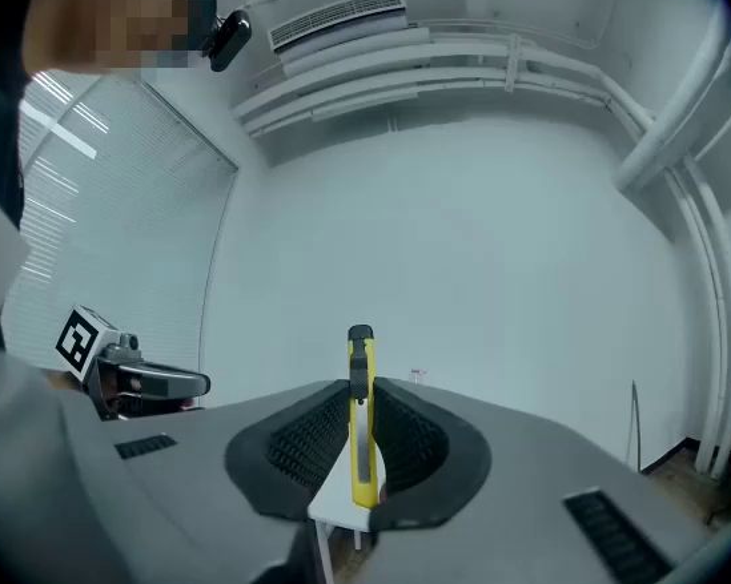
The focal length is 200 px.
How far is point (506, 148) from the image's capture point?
1167 millimetres

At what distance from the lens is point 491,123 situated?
126.4cm

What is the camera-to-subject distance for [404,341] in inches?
38.45

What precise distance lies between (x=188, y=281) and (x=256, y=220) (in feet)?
2.324

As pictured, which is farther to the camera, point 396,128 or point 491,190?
point 396,128

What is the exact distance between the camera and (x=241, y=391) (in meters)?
1.070

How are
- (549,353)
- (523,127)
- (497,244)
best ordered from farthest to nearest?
1. (523,127)
2. (497,244)
3. (549,353)

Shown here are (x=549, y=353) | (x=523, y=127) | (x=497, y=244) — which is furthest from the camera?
(x=523, y=127)

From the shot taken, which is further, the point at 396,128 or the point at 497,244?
the point at 396,128

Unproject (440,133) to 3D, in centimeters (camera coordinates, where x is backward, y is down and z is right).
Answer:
(-130.6, -128.4, 60.8)

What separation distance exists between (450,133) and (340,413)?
1.937 metres

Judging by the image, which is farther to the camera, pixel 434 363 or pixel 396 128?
pixel 396 128

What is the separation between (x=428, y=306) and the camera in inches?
39.31

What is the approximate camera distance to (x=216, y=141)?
0.958 meters

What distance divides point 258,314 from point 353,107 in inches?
65.31

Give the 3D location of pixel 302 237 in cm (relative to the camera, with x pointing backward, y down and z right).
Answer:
(-125.7, -35.6, -41.1)

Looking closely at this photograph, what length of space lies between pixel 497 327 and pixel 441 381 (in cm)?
38.5

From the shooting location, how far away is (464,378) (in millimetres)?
872

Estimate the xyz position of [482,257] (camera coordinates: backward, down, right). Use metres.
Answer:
(-1.006, -0.186, 0.647)

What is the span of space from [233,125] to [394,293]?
5.749 ft

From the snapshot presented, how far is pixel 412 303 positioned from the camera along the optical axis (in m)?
1.017

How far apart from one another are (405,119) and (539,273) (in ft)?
5.396

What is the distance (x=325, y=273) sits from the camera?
115.6 cm
